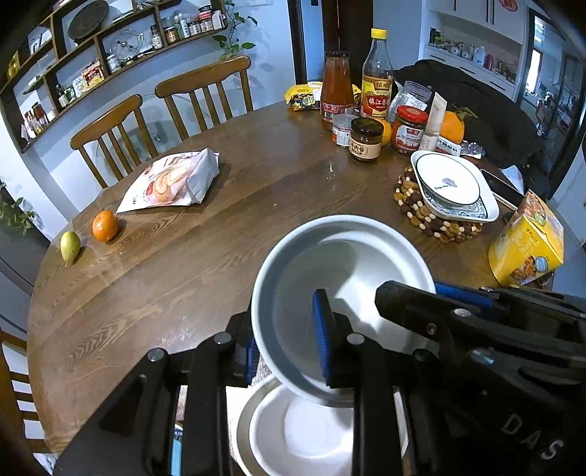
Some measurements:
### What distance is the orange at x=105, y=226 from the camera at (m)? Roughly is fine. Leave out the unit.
0.31

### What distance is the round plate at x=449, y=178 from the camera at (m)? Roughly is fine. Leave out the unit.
0.30

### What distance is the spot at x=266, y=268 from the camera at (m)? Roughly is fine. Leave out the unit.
0.09

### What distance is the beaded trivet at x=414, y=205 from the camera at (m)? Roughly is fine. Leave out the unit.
0.29

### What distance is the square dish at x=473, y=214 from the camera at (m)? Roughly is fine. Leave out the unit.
0.26

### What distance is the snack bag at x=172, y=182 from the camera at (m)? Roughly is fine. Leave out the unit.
0.32

